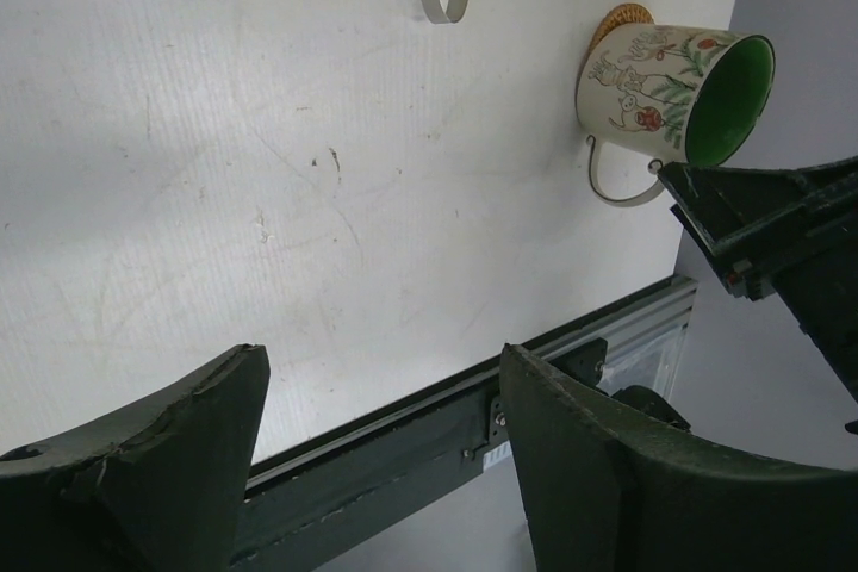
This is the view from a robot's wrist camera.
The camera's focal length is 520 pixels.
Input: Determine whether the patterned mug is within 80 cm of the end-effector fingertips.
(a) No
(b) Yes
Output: b
